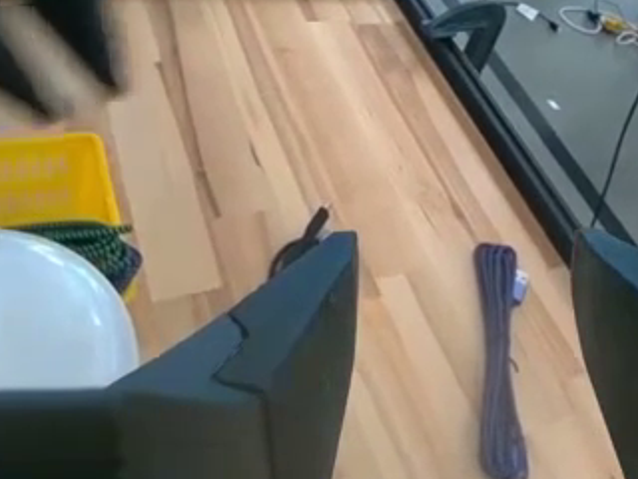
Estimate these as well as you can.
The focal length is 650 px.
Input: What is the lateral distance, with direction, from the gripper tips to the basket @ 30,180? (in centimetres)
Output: left: 22.6 cm
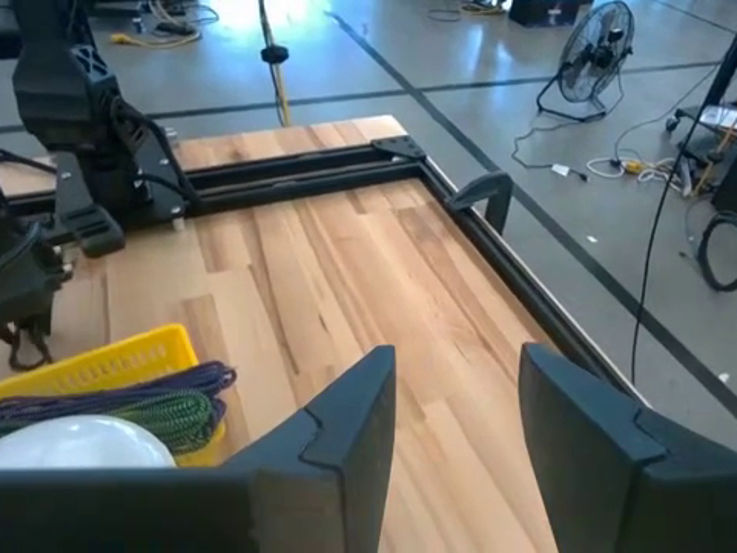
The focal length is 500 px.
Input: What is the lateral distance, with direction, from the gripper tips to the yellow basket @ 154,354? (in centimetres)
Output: left: 21.7 cm
